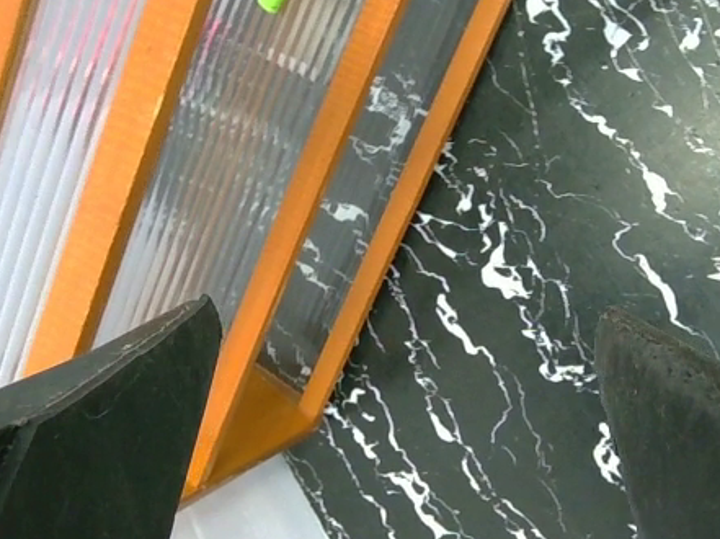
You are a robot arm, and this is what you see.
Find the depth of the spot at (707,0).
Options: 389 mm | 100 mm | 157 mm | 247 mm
389 mm
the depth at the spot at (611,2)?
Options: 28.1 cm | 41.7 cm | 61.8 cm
41.7 cm
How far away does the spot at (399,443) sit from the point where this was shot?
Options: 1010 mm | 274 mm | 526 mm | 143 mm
526 mm
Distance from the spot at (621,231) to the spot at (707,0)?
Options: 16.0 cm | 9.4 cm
16.0 cm
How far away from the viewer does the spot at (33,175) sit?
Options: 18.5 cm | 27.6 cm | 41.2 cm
27.6 cm
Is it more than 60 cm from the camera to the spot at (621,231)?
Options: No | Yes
No
